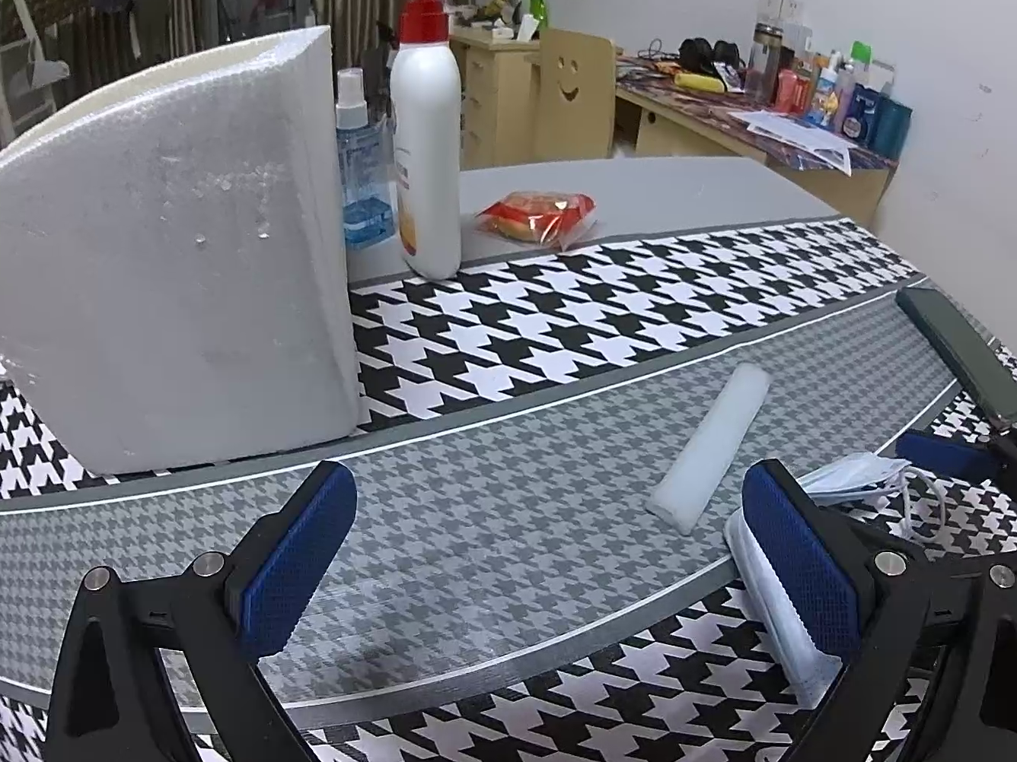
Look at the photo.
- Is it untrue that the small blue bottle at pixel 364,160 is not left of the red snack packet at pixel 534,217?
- Yes
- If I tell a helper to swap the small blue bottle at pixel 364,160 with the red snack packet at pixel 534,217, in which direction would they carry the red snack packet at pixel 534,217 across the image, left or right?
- Left
